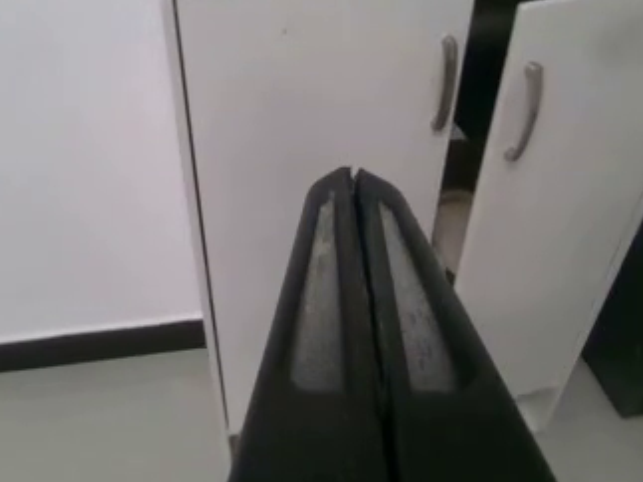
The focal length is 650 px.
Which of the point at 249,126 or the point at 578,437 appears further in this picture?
the point at 578,437

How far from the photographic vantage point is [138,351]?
1.236 metres

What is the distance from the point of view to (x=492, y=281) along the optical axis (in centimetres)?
86.2

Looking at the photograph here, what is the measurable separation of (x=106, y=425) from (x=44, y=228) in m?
0.373

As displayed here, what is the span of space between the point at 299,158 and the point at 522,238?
326 mm

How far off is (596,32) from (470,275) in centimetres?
33.1

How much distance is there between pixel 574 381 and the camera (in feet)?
4.147

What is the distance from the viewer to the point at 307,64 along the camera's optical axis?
0.585 metres

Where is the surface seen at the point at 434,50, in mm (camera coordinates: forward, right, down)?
(605, 105, -177)

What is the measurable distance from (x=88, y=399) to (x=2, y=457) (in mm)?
164

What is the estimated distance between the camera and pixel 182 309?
1216 mm

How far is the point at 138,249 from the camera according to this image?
3.608ft

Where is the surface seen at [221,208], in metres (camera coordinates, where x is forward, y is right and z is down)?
(0.666, -0.103, -0.034)

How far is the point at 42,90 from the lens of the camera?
0.876m

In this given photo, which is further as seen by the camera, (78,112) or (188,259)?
(188,259)

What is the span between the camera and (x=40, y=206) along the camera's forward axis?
1000 millimetres

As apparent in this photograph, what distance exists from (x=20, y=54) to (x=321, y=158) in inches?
18.34

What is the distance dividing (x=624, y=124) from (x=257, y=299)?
0.457 m

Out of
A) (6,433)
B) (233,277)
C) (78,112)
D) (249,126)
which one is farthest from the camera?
(6,433)

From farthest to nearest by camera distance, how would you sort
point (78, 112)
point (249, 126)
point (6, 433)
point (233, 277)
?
point (6, 433)
point (78, 112)
point (233, 277)
point (249, 126)

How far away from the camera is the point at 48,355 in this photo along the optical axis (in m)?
1.195

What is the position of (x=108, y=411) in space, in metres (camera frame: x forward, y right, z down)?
(1.166, -0.384, 0.305)
